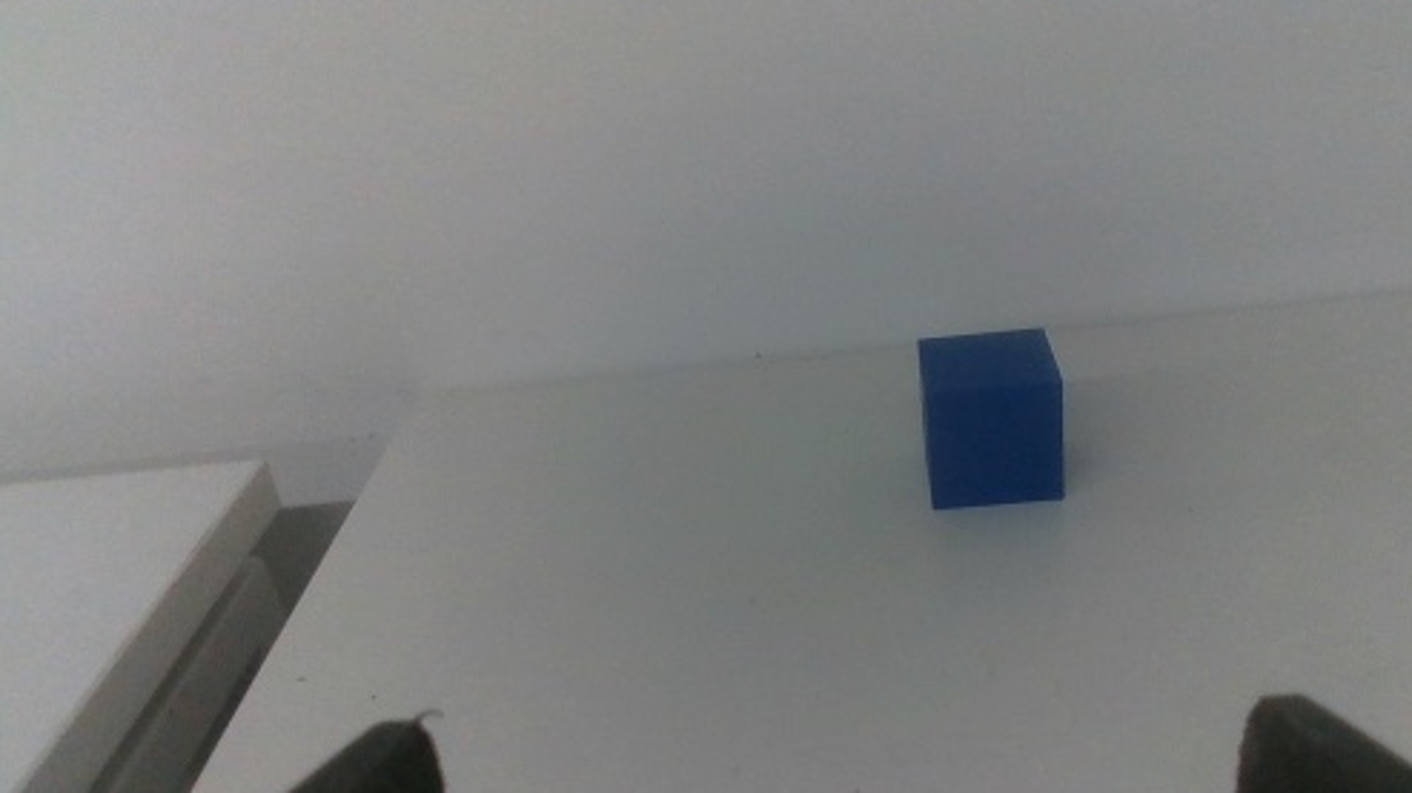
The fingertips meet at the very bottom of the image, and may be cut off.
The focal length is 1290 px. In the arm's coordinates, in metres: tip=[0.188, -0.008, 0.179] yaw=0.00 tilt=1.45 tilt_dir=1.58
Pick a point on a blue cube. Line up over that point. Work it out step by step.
Blue cube: at (986, 373)
Spot straight below the gripper: below the picture
Error right in the picture: about 0.059 m
Error up in the picture: about 0.358 m
Picture right, in the arm's axes = (cos(yaw), sin(yaw)) = (cos(0.00), sin(0.00)) = (1.000, 0.000)
Picture up, in the arm's axes = (-sin(yaw), cos(yaw)) = (0.000, 1.000)
Move = error right * picture right + error up * picture up = 0.059 * (1.000, 0.000) + 0.358 * (0.000, 1.000) = (0.059, 0.358) m
Goal = tip + move = (0.188, -0.008) + (0.059, 0.358) = (0.247, 0.350) m
Distance to move = sqrt(0.059^2 + 0.358^2) = 0.363 m
Lined up before the move (within 0.02 m)? 0.363 >= 0.02, so no
